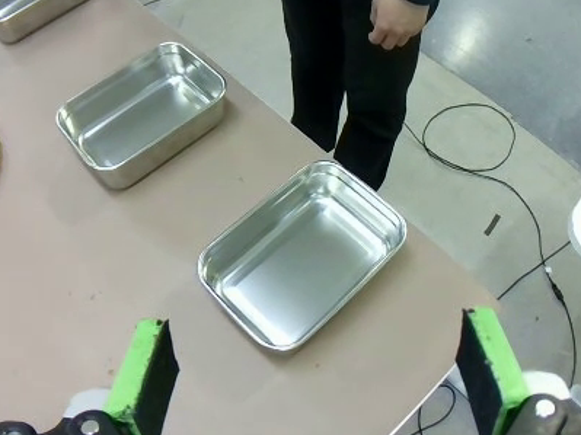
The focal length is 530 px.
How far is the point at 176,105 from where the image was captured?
2.066 feet

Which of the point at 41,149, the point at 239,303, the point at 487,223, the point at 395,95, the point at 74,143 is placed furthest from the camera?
the point at 487,223

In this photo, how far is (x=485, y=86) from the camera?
73.01 inches

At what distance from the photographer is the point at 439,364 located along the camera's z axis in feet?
1.60

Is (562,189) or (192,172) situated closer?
(192,172)

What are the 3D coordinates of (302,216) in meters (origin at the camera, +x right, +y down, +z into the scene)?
(0.012, -0.001, 0.555)

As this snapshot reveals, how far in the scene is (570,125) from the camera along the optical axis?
5.780 feet

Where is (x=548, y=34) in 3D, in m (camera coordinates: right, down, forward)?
(1.132, -0.786, 2.017)

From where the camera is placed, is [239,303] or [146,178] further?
[146,178]

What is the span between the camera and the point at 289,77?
186.0cm

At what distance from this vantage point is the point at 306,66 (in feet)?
4.02

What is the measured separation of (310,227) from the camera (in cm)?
55.7

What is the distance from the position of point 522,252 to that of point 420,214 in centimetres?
34.2

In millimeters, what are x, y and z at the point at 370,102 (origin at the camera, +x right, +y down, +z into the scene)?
(177, -252, 1132)

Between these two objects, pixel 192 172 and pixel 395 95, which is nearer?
pixel 192 172

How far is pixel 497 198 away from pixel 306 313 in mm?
1281

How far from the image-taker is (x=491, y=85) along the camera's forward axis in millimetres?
1854

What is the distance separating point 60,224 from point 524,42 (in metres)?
2.04

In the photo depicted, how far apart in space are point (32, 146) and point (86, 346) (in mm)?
281

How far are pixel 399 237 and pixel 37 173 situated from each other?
0.43m

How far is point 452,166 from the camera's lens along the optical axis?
5.476ft

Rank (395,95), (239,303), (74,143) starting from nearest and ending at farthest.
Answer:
1. (239,303)
2. (74,143)
3. (395,95)

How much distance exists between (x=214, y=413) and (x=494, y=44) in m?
1.97
